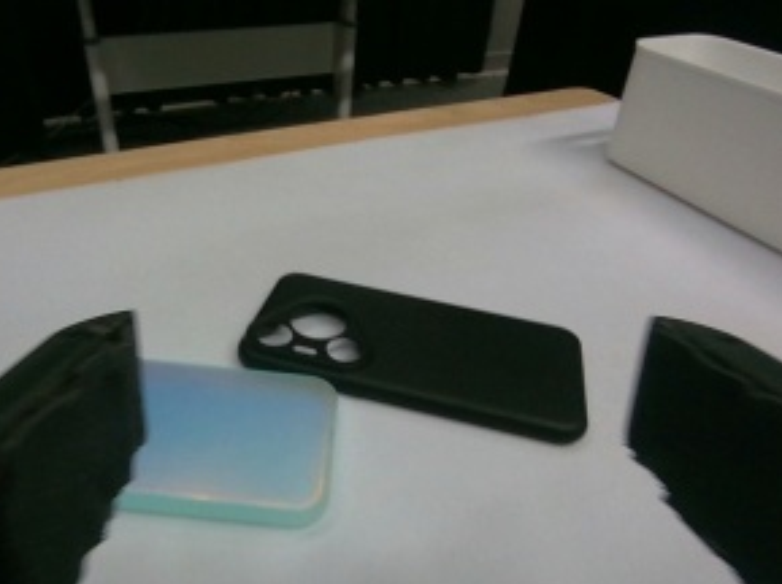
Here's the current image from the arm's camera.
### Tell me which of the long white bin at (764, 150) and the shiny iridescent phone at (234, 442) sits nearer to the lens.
The shiny iridescent phone.

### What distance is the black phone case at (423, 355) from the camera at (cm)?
About 28.4 cm.

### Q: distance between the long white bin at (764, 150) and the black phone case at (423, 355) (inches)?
About 11.7 in.

